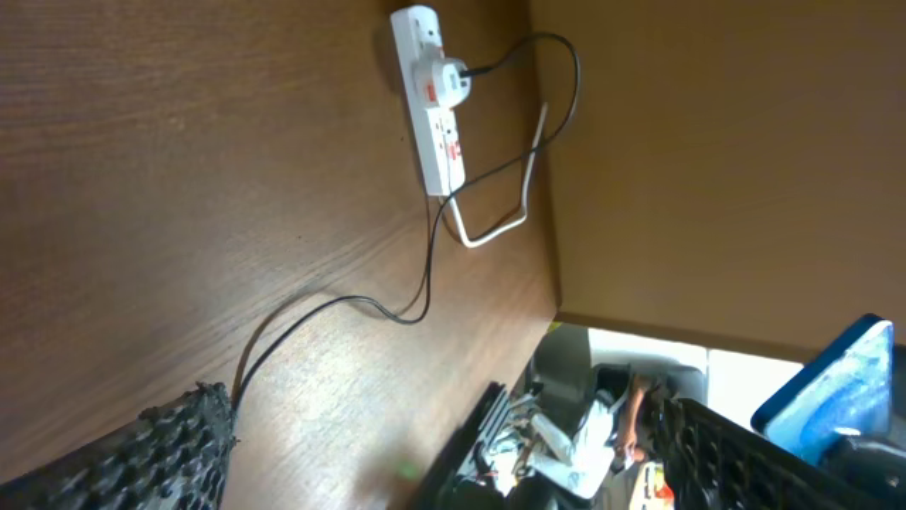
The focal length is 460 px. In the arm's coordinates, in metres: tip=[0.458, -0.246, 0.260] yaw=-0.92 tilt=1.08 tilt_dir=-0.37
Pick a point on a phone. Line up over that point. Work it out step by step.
Phone: pixel (828, 405)
Going straight down, the gripper lands at: (12, 321)
Offset right in the image ~ 0.208 m
Offset up in the image ~ -0.035 m
Image right, in the arm's axes = (cos(yaw), sin(yaw)) = (cos(-0.92), sin(-0.92)) = (0.606, -0.796)
Image up, in the arm's axes = (-sin(yaw), cos(yaw)) = (0.796, 0.606)
Move = offset right * image right + offset up * image up = 0.208 * (0.606, -0.796) + (-0.035) * (0.796, 0.606) = (0.098, -0.187) m
Goal = tip + move = (0.458, -0.246) + (0.098, -0.187) = (0.556, -0.433) m
Distance to move = sqrt(0.098**2 + (-0.187)**2) = 0.211 m
Lined up already (within 0.02 m)? 0.211 >= 0.02, so no
